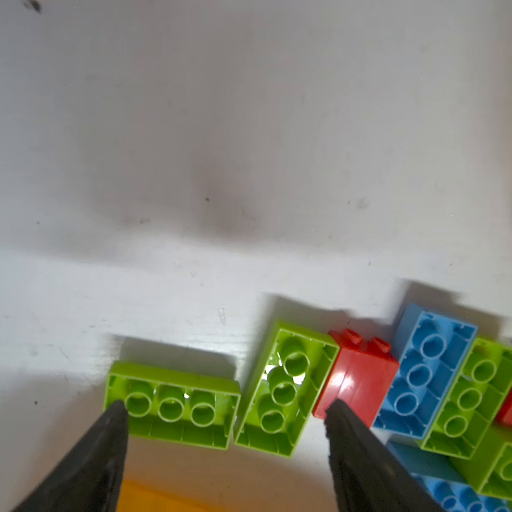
Operator: After swapping the positions of the green brick near (172,405) and the red brick near (359,385) in an editor, which side of the red brick near (359,385) is the green brick near (172,405) on, left or right?
A) right B) left
Robot: A
Operator: Moving sideways, through which edge could the green brick near (172,405) leave the frame only after the longer trip: right or left?
A) right B) left
Robot: A
Operator: If you had to nudge the red brick near (359,385) out of the gripper's reach, which direction, left or right, in the camera frame would you nudge it?
A) left B) right
Robot: B
